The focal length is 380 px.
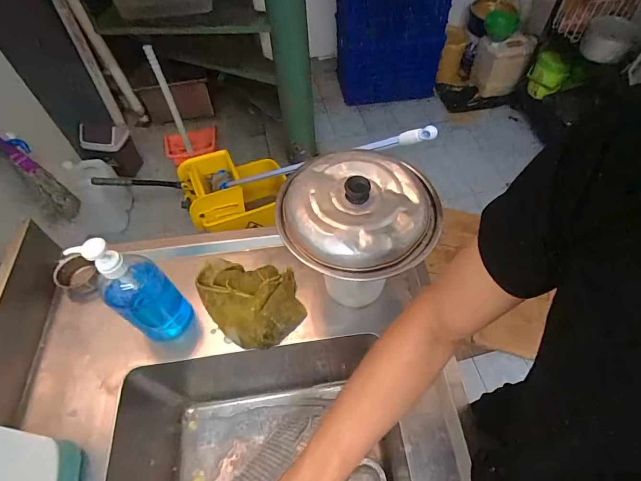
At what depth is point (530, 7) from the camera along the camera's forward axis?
6.874 ft

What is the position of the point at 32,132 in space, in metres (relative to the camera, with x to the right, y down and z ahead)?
(-1.220, -0.462, 1.729)

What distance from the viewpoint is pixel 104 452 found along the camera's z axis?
64.6 cm

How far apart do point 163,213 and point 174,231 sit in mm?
99

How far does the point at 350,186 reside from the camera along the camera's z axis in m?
0.54

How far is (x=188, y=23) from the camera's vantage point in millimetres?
1606

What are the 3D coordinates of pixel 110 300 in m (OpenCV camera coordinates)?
(-0.313, 0.090, 0.600)

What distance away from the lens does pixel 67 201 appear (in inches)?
58.09

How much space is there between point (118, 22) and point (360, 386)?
5.866 ft

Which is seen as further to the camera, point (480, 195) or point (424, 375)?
point (480, 195)

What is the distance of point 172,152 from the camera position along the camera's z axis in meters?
2.10

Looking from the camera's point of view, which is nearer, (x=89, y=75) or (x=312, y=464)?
(x=312, y=464)

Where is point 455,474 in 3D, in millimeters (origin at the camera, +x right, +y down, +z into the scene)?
(207, 358, 566)

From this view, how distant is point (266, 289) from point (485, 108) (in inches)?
92.55

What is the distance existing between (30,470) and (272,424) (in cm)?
45.9

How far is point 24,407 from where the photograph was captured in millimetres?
689

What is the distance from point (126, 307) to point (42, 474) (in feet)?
0.82

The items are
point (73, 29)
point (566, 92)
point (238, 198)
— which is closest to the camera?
point (238, 198)

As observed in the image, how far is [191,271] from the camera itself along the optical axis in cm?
80.2

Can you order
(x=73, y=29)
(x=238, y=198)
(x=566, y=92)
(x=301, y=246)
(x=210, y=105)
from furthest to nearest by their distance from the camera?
1. (x=210, y=105)
2. (x=566, y=92)
3. (x=73, y=29)
4. (x=238, y=198)
5. (x=301, y=246)

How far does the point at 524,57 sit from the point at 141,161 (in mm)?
2346

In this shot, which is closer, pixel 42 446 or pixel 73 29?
pixel 42 446

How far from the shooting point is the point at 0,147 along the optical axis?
1.35m
